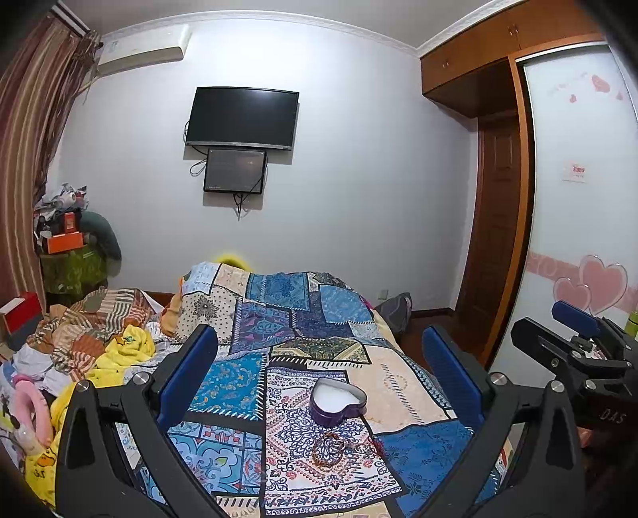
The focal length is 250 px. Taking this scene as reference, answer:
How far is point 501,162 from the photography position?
1.58m

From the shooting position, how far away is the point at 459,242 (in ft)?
6.83

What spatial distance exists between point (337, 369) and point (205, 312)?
0.47 metres

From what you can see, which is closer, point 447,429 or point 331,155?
point 447,429

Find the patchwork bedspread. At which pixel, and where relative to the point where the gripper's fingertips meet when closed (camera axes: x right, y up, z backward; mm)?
(398,381), offset (173, -240, -337)

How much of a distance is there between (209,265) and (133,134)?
1.32m

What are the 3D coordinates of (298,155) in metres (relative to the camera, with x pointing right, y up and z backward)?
(-0.143, 0.695, -1.580)

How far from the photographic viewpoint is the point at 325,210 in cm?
171.4

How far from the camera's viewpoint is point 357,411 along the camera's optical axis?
35.8cm

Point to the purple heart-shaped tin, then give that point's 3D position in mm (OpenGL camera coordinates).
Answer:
[338, 400], at (32, -250, -374)

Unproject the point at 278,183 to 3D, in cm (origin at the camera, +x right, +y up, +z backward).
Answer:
(-27.6, 50.0, -159.3)

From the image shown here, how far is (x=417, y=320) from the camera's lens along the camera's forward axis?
2088mm

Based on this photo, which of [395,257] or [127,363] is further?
[395,257]

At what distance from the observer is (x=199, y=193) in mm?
1476

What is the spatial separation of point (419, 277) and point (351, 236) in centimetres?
77.8

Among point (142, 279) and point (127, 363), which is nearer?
point (127, 363)

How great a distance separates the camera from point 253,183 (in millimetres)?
1481

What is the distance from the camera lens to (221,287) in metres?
0.85

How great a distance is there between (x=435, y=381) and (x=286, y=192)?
1.45 metres
